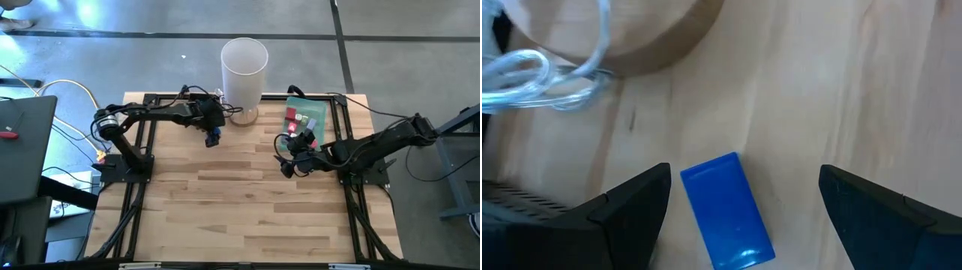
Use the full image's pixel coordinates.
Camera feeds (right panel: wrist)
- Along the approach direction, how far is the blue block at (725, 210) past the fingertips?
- ~13 mm
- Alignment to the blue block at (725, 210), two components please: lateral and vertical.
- left 9 mm, then down 27 mm
